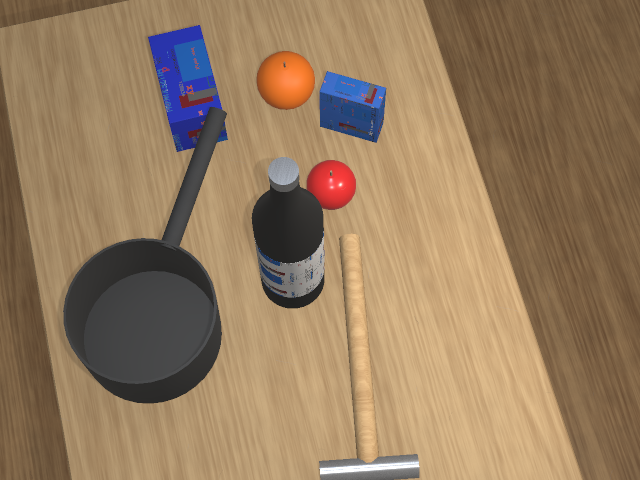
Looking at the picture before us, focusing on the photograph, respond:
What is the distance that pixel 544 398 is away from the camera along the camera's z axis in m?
1.392

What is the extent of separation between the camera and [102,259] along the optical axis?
1.376m

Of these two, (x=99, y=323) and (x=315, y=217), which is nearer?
(x=315, y=217)

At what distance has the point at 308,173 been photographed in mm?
1502

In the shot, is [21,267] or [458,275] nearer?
[458,275]

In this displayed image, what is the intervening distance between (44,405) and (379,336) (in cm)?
102.5

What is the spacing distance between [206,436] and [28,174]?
1.328ft

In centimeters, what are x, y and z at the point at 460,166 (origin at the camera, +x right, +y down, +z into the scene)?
(17.5, -9.1, 150.4)

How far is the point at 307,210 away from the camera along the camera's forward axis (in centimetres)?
124.2

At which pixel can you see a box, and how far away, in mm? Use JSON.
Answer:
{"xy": [352, 106], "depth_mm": 1449}

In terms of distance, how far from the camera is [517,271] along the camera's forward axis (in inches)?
91.89

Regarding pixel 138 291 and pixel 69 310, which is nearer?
pixel 69 310

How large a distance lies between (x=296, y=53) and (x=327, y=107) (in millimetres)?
86

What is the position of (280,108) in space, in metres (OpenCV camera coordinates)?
(-0.049, -0.164, 1.509)

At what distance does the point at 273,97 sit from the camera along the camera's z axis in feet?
4.889

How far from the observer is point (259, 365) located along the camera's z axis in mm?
1410

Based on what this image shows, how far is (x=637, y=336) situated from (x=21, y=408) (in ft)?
3.808

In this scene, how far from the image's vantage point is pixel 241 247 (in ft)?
4.809
